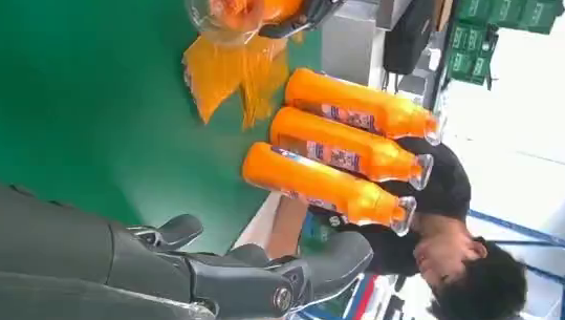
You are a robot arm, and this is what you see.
### Depth of pixel (455, 298) minus depth of pixel (324, 104)? I need it in mm. Format: JSON
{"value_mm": 301}

### Tell me the distance from the camera to the person at (452, 248). I need it in mm. Format: JSON
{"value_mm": 1171}

### Compute the depth of pixel (497, 316) in camera coordinates. I need it in mm. Format: JSON
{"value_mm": 1065}

### Need to know how much deeper pixel (454, 268) is than pixel (421, 121). I need it in mm. Format: JSON
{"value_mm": 374}

### How far does the camera sit from pixel (466, 253)? I need it in mm. Format: JSON
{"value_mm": 1156}

### please estimate depth for pixel (461, 184)
I need it in mm. Format: JSON
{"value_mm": 1253}

